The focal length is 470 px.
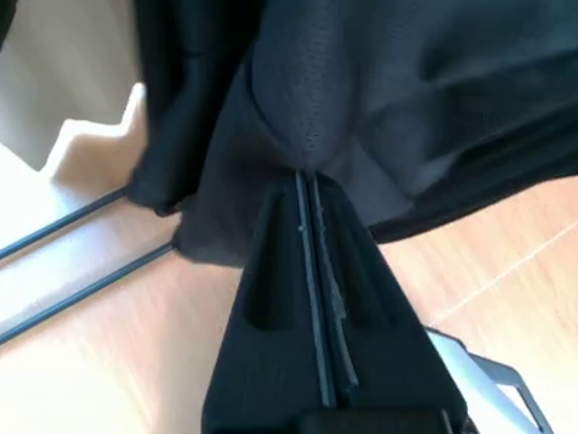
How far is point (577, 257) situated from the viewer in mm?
1295

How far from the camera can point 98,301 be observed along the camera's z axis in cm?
104.3

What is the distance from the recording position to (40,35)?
2.373 ft

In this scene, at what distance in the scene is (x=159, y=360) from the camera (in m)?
1.038

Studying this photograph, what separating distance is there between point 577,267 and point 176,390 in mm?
1101

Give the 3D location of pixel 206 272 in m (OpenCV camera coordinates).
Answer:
(-0.198, 0.133, 1.095)

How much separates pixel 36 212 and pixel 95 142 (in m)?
0.216

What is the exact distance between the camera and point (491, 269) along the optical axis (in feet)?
4.094

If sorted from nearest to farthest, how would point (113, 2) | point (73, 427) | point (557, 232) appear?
point (113, 2) → point (73, 427) → point (557, 232)

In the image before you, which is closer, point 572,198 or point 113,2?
point 113,2

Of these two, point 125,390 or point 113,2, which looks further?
point 125,390

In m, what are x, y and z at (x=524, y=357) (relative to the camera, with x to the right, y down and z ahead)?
(0.599, 0.358, 1.202)

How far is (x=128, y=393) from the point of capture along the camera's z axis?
1.012 metres

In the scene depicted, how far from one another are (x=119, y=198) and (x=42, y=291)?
269 mm

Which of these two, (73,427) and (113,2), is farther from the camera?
(73,427)

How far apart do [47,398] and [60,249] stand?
0.325 metres

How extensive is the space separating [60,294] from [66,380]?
188 millimetres

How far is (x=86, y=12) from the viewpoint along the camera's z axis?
2.406 ft

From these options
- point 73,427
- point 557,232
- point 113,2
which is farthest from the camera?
point 557,232

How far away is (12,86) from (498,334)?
1.228 meters

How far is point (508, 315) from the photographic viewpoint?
1.224 metres

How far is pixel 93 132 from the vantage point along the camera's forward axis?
1.116 metres

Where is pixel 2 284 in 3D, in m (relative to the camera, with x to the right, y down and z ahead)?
(-0.645, 0.151, 1.005)
